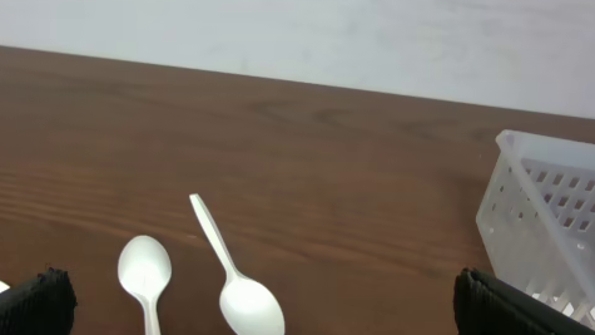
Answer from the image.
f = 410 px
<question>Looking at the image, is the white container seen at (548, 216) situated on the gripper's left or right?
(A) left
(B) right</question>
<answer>(B) right</answer>
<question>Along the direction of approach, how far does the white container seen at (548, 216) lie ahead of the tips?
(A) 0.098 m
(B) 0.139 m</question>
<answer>(B) 0.139 m</answer>
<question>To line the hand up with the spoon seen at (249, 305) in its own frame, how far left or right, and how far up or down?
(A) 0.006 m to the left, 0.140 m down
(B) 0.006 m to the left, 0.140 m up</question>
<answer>(A) 0.006 m to the left, 0.140 m down</answer>
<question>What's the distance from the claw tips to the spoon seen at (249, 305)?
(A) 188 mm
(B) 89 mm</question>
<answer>(A) 188 mm</answer>
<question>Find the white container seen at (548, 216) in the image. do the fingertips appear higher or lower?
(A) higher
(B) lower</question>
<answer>(B) lower</answer>
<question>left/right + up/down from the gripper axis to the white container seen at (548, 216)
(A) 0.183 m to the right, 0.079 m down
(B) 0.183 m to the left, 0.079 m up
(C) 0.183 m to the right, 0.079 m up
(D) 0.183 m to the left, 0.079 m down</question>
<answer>(A) 0.183 m to the right, 0.079 m down</answer>
